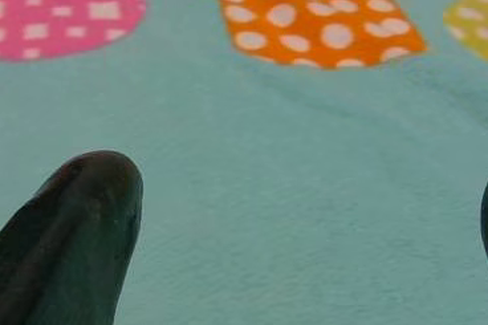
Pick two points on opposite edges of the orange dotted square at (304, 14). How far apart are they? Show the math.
Actual size ~ 13.2 cm
Opposite edges: (221, 6), (412, 25)
Apparent size = sqrt((412 - 221)**2 + (25 - 6)**2) = 192 px
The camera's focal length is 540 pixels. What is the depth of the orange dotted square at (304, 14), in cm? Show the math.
Depth = focal length * actual size / apparent size = 540 * 13.2 / 192 = 37.1 cm
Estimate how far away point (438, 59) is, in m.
0.35
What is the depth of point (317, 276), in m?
0.21
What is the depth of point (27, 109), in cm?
25.0
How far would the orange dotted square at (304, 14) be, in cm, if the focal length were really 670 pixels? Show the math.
Depth = focal length * actual size / apparent size = 670 * 13.2 / 192 = 46.1 cm
